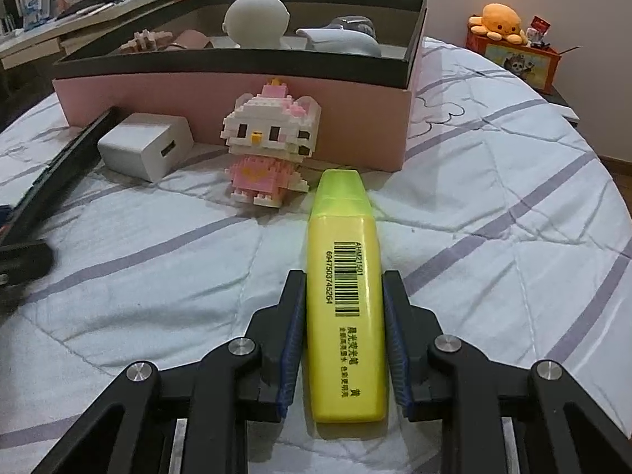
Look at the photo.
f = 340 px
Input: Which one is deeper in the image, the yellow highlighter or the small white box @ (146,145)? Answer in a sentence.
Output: Comparing how far the small white box @ (146,145) and the yellow highlighter are from the camera, the farther is the small white box.
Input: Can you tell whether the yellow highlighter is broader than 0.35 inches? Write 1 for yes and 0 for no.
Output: 1
